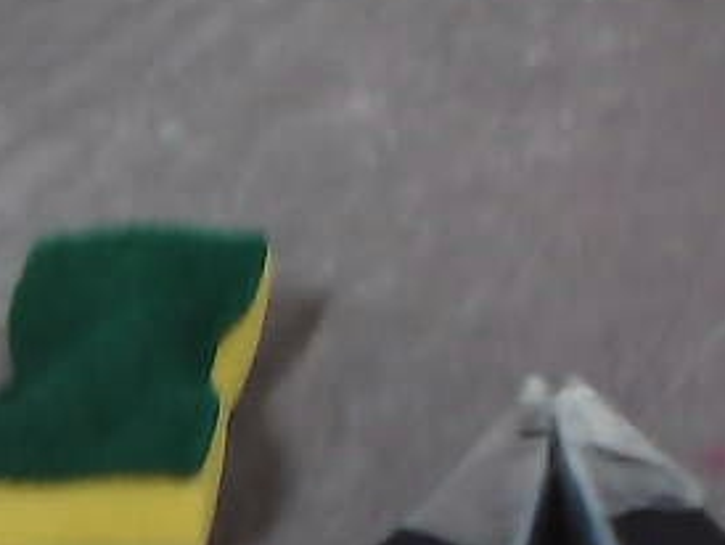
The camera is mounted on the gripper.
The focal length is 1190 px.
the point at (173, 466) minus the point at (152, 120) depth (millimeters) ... -215
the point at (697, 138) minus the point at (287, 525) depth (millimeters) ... 142
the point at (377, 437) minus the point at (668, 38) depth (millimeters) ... -202
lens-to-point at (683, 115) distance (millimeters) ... 467
